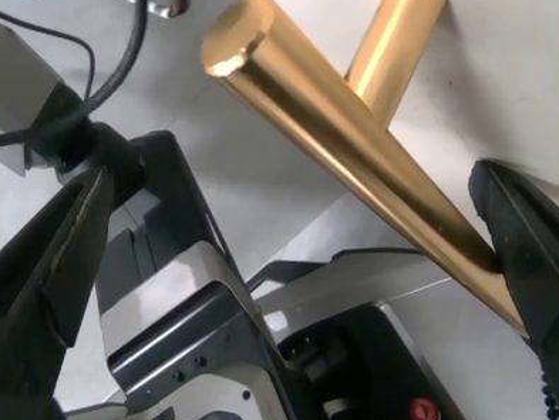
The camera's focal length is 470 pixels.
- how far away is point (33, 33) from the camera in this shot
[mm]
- 572 mm
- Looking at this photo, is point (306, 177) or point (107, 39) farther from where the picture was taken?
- point (306, 177)
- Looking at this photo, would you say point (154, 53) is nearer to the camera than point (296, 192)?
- yep
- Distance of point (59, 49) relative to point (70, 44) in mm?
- 16 mm
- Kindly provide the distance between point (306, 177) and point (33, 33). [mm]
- 521 mm
